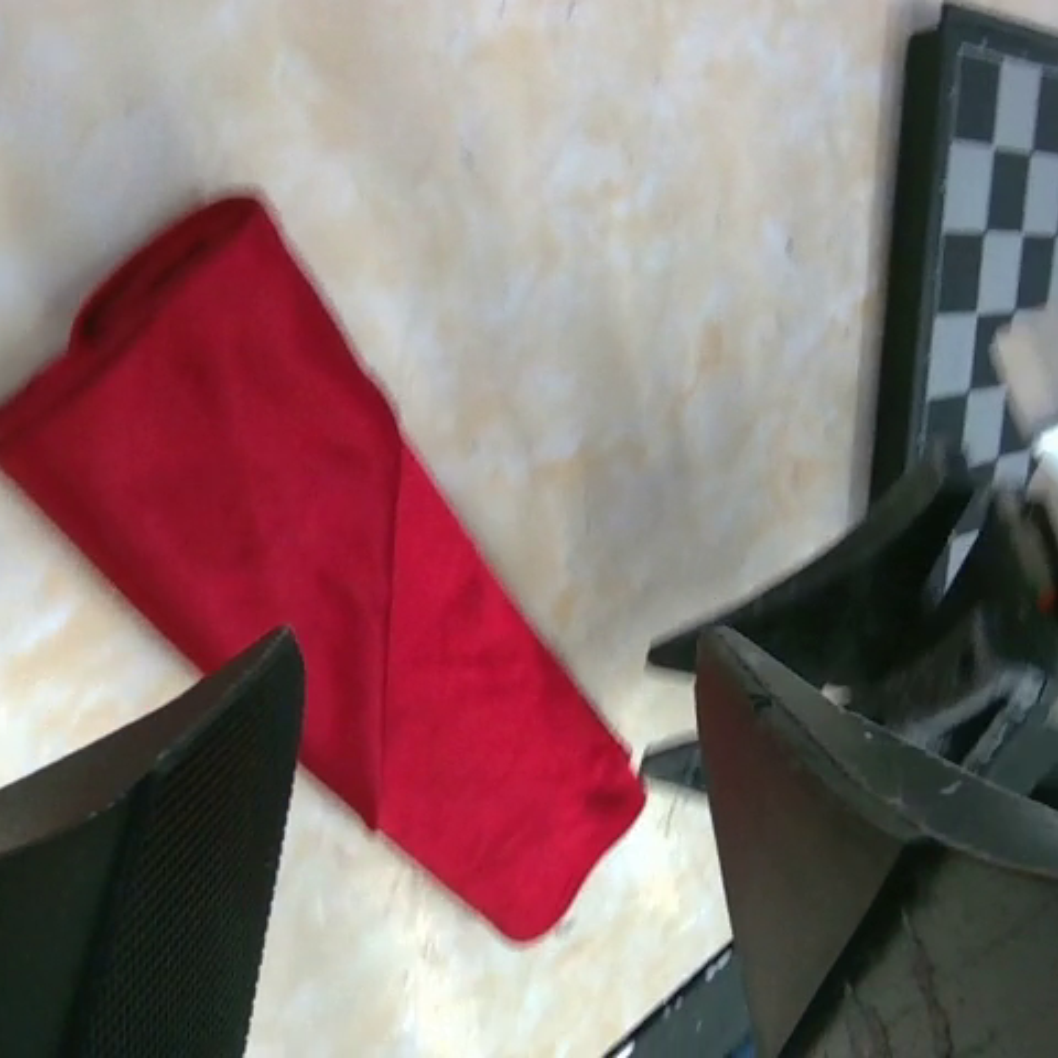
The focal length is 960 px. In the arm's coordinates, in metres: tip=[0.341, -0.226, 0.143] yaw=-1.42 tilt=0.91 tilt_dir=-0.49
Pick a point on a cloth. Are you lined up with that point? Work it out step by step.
Cloth: pixel (201, 446)
Going straight down, the gripper lands at: (224, 540)
Offset right in the picture ≈ -0.005 m
Offset up in the picture ≈ 0.024 m
Picture right, in the arm's axes = (cos(yaw), sin(yaw)) = (cos(-1.42), sin(-1.42)) = (0.150, -0.989)
Picture up, in the arm's axes = (-sin(yaw), cos(yaw)) = (0.989, 0.150)
Move = offset right × picture right + offset up × picture up = -0.005 × (0.150, -0.989) + 0.024 × (0.989, 0.150) = (0.023, 0.009) m
Target = tip + move = (0.341, -0.226) + (0.023, 0.009) = (0.364, -0.217) m
Length of the move = √(0.023² + 0.009²) = 0.025 m
Lined up (within 0.02 m)? 0.025 ≥ 0.02, so no
